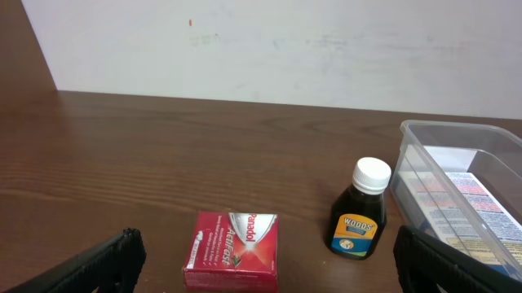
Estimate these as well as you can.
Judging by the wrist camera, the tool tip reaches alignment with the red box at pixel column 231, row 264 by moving down.
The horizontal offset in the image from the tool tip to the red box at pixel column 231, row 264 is 1.1in left.
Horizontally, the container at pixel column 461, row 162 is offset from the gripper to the right.
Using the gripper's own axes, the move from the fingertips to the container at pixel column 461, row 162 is 10.6in right, 4.0in down and 9.5in forward.
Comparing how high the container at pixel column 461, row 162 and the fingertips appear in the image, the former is higher.
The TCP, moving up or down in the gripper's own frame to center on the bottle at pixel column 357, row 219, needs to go 3.9in down.
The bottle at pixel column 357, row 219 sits 7.1in from the gripper's fingertips.
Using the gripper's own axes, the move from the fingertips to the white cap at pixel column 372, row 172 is 3.7in right, 1.9in down and 5.0in forward.
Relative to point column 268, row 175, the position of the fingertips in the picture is lower.
